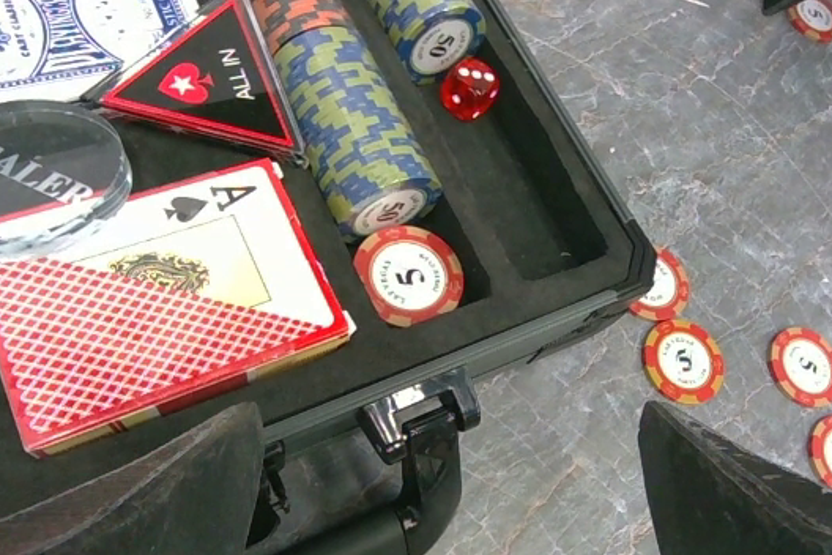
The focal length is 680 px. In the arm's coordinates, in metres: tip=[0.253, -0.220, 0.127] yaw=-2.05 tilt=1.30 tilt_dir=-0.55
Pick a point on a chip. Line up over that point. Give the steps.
Chip: pixel (683, 357)
Spot straight below the gripper: (384, 501)
Offset right in the picture ≈ 0.134 m
Offset up in the picture ≈ 0.071 m
Picture right, in the arm's axes = (cos(yaw), sin(yaw)) = (cos(-2.05), sin(-2.05)) = (-0.461, -0.887)
Picture up, in the arm's axes = (-sin(yaw), cos(yaw)) = (0.887, -0.461)
Move = offset right × picture right + offset up × picture up = 0.134 × (-0.461, -0.887) + 0.071 × (0.887, -0.461) = (0.001, -0.152) m
Goal = tip + move = (0.253, -0.220) + (0.001, -0.152) = (0.254, -0.372) m
Distance to move = √(0.001² + (-0.152)²) = 0.152 m
Already lined up (within 0.02 m)? 0.152 ≥ 0.02, so no
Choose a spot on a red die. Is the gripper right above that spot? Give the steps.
Red die: pixel (470, 89)
Spot straight below the gripper: (384, 501)
Offset right in the picture ≈ 0.024 m
Offset up in the picture ≈ 0.158 m
Picture right, in the arm's axes = (cos(yaw), sin(yaw)) = (cos(-2.05), sin(-2.05)) = (-0.461, -0.887)
Picture up, in the arm's axes = (-sin(yaw), cos(yaw)) = (0.887, -0.461)
Move = offset right × picture right + offset up × picture up = 0.024 × (-0.461, -0.887) + 0.158 × (0.887, -0.461) = (0.129, -0.094) m
Goal = tip + move = (0.253, -0.220) + (0.129, -0.094) = (0.382, -0.314) m
Distance to move = √(0.129² + (-0.094)²) = 0.160 m
Lined up (within 0.02 m)? 0.160 ≥ 0.02, so no
